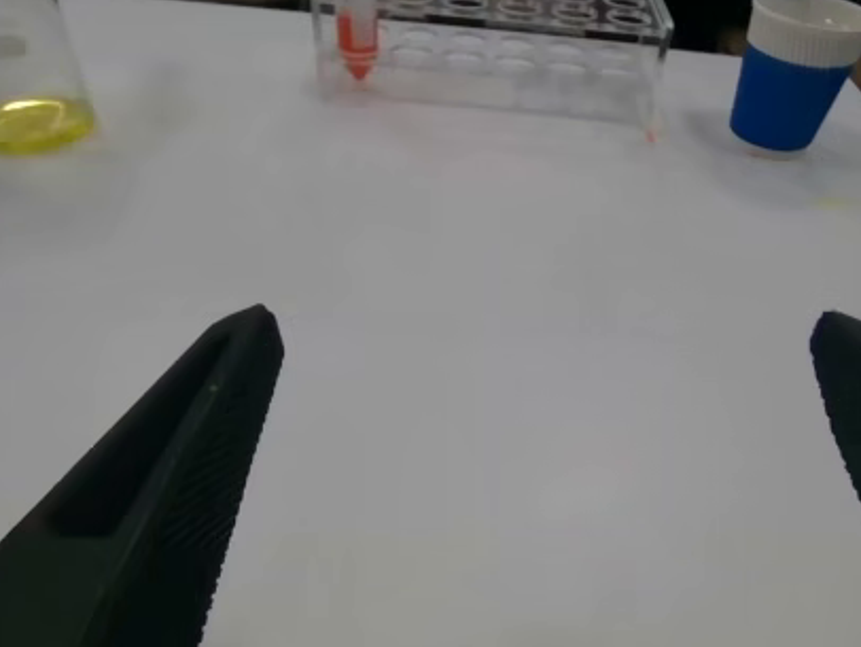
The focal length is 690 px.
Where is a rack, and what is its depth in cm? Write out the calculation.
Position in the image: (501, 24)
Opposite edges: (311, 12), (663, 67)
Span in the image = √((663 − 311)² + (67 − 12)²) = 356 px
Real span ≈ 24.9 cm
Depth = focal length × real span / span in the image = 690 × 24.9 / 356 = 48.3 cm
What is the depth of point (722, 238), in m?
0.410
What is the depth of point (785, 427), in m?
0.304
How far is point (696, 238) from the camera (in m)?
0.408
